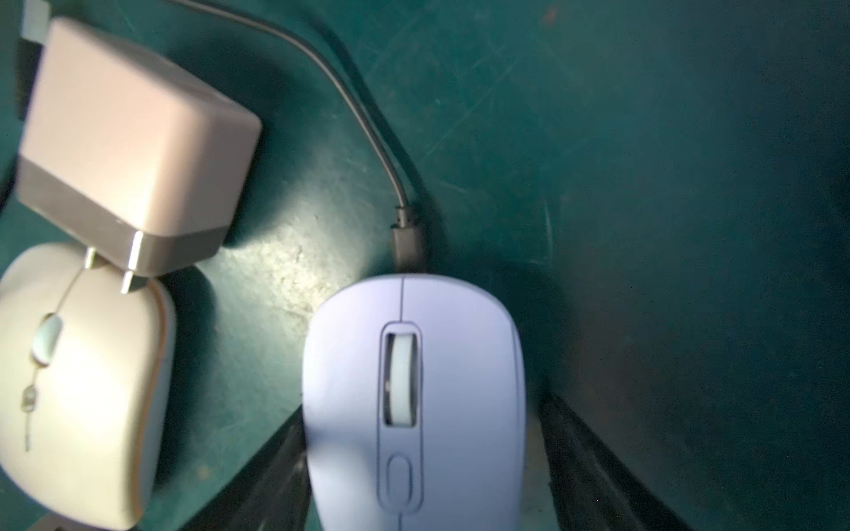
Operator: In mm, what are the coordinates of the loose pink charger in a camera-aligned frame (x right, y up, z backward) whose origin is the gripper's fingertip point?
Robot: (-68, 75, 26)
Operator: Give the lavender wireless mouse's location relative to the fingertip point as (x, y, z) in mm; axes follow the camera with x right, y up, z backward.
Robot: (-3, 20, 24)
